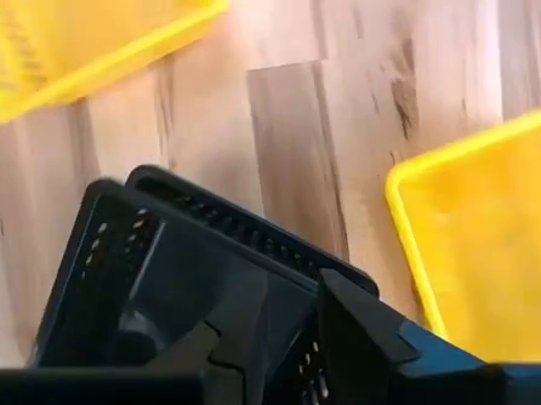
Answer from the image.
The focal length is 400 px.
(1) Robot self-check: advance 5 cm in gripper direction; still short of the basket at (513, 201)? Answer yes or no.
Solution: yes
